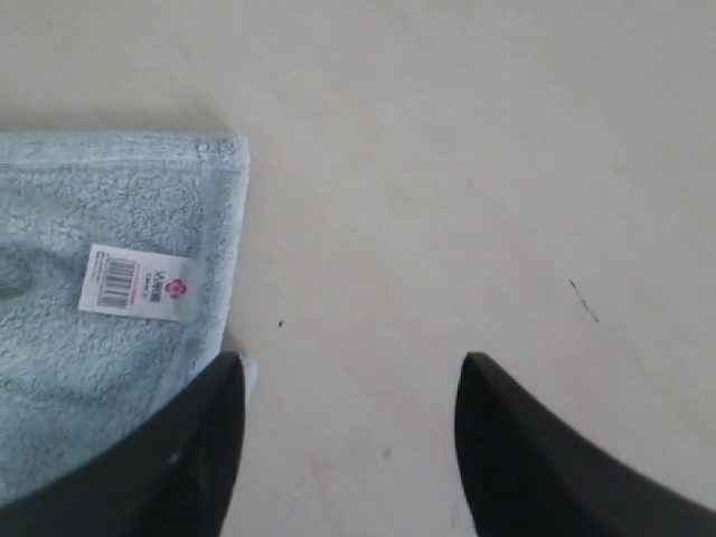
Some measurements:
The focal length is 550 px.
**Question:** What's the camera depth reading for the point at x=223, y=327?
(a) 47.4 cm (b) 26.7 cm
**Answer:** (b) 26.7 cm

**Question:** Range to the point at x=113, y=454?
(a) 14.0 cm (b) 7.7 cm (c) 25.2 cm (d) 45.4 cm
**Answer:** (b) 7.7 cm

**Question:** What is the distance between the camera and the point at x=453, y=486?
(a) 38.7 cm (b) 24.8 cm (c) 60.5 cm (d) 94.4 cm
**Answer:** (b) 24.8 cm

**Question:** Need depth of the point at x=628, y=276 from the camera.
(a) 9.3 cm (b) 5.4 cm (c) 15.8 cm (d) 27.0 cm
**Answer:** (d) 27.0 cm

**Question:** camera distance: the point at x=130, y=29 less than the point at x=350, y=384?
(a) No (b) Yes
**Answer:** (a) No

